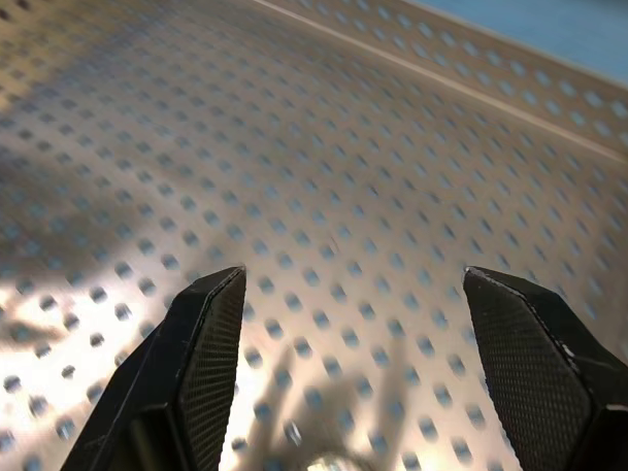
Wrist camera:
**Camera distance of the roller @ (335,469)?
(A) 8 cm
(B) 4 cm
(C) 27 cm
(D) 15 cm**
D

**Determine whether the surface at (152,114) or the surface at (219,314) is closer to the camera.
(A) the surface at (152,114)
(B) the surface at (219,314)**
B

**Which would the camera see as farther away: the surface at (43,371) or the surface at (620,265)?
(A) the surface at (43,371)
(B) the surface at (620,265)**
B

**Compare the surface at (605,323) with the surface at (471,38): which one is closer to the camera?
(A) the surface at (605,323)
(B) the surface at (471,38)**
A

**Estimate the distance between the camera and the surface at (415,144).
(A) 105 cm
(B) 50 cm
(C) 24 cm
(D) 222 cm**
C

